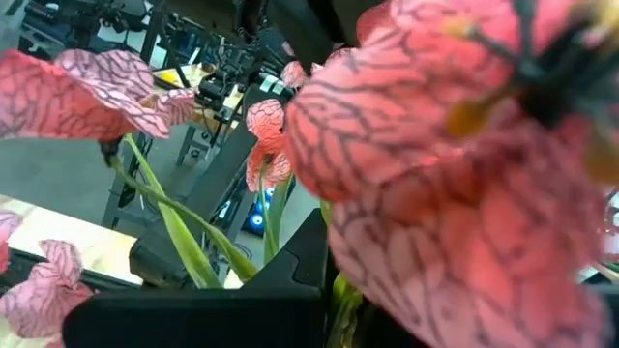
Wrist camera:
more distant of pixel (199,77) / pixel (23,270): Pixel (199,77)
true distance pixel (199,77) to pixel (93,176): 93cm
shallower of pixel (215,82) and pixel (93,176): Pixel (215,82)
